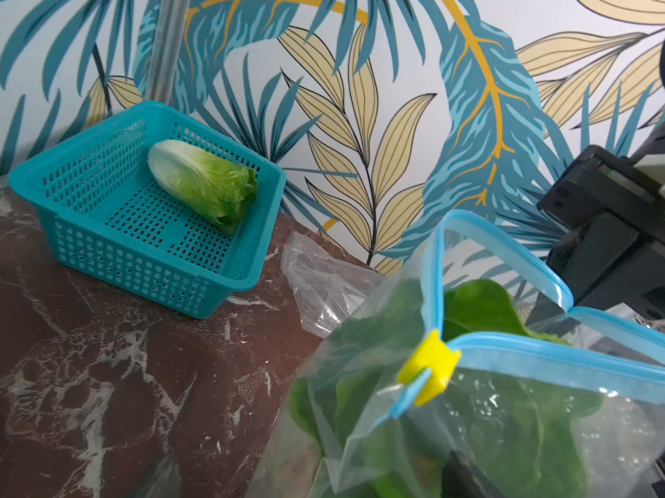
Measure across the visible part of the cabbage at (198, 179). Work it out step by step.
Real span ≈ 9.1 cm
Edge pixels: (184, 202), (215, 155)
Span in pixels = √((215 - 184)² + (202 - 155)²) = 56 px
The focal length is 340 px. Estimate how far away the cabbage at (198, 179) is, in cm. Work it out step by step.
Depth = focal length · real span / span in pixels = 340 · 9.1 / 56 = 55.2 cm
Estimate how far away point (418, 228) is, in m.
0.764
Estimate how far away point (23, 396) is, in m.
0.308
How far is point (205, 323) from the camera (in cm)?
45.7
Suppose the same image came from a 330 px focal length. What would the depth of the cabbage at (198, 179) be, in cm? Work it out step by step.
Depth = focal length · real span / span in pixels = 330 · 9.1 / 56 = 53.6 cm
